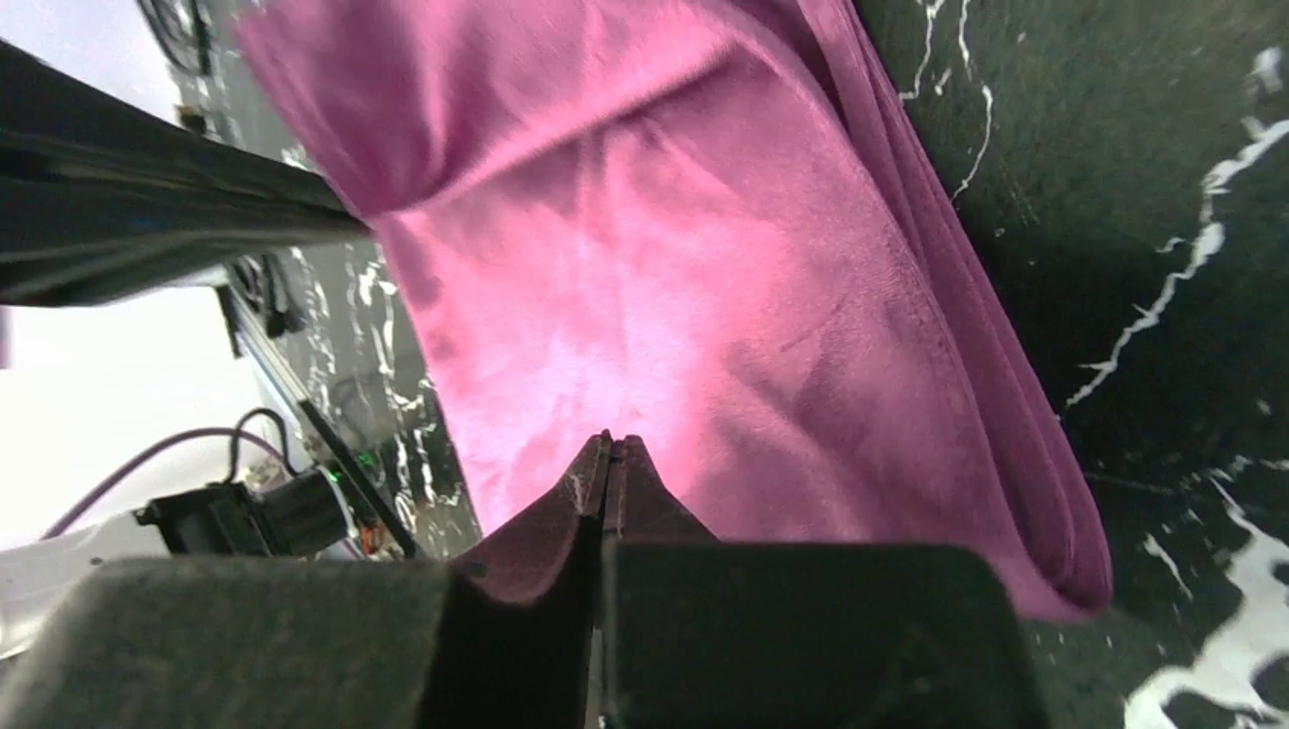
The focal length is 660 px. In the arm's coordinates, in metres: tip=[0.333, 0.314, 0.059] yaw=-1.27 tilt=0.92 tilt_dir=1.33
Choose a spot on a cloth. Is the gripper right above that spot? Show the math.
Cloth: at (633, 175)
Going straight down, the gripper lands at: (725, 394)
Gap right in the picture ≈ -0.034 m
Gap up in the picture ≈ 0.051 m
Picture right, in the arm's axes = (cos(yaw), sin(yaw)) = (cos(-1.27), sin(-1.27)) = (0.296, -0.955)
Picture up, in the arm's axes = (-sin(yaw), cos(yaw)) = (0.955, 0.296)
Move = gap right * picture right + gap up * picture up = -0.034 * (0.296, -0.955) + 0.051 * (0.955, 0.296) = (0.039, 0.048) m
New position = tip + move = (0.333, 0.314) + (0.039, 0.048) = (0.372, 0.362) m
Distance to move = sqrt(0.039^2 + 0.048^2) = 0.062 m
Lined up (within 0.02 m)? 0.062 >= 0.02, so no
